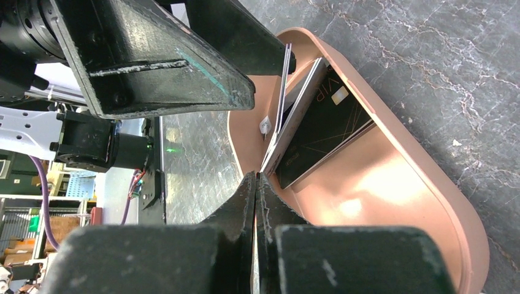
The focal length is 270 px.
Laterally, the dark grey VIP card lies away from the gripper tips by 5.2 centimetres to the right.
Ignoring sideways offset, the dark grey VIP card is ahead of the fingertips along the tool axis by 4.2 centimetres.
